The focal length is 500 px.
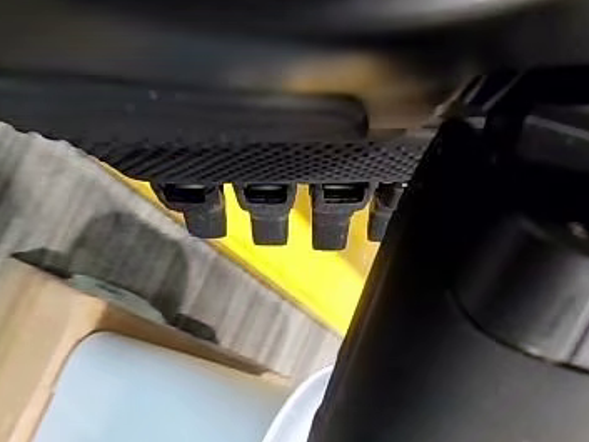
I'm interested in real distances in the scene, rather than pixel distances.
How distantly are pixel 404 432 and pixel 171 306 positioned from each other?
73.4 centimetres

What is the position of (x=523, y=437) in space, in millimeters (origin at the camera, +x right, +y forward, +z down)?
(28, 58, 26)

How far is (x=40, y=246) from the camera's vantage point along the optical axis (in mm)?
613

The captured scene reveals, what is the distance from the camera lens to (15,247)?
0.594 metres

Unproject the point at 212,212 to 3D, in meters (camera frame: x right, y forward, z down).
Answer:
(-0.028, 0.175, -0.002)

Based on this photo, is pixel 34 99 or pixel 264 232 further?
pixel 264 232

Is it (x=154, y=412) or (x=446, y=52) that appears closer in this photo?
(x=446, y=52)

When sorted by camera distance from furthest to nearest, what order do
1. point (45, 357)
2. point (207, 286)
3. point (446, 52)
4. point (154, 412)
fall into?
point (207, 286), point (45, 357), point (154, 412), point (446, 52)

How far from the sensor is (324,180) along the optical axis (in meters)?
0.110

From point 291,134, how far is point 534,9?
31 mm

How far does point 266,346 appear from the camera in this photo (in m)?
0.939

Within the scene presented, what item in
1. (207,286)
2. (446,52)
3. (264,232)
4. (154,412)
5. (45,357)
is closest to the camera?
(446,52)

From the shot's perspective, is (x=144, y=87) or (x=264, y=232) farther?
(x=264, y=232)

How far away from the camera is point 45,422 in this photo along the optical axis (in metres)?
0.480

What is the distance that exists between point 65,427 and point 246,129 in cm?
49.3

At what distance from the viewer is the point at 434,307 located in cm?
6.0

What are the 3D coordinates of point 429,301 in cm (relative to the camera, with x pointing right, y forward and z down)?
(1.6, 6.0, 1.0)

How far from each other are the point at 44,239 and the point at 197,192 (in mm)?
530

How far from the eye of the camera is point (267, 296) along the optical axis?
917 mm

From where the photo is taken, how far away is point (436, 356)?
60 mm

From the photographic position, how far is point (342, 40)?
52 mm

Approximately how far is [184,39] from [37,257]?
0.637 m
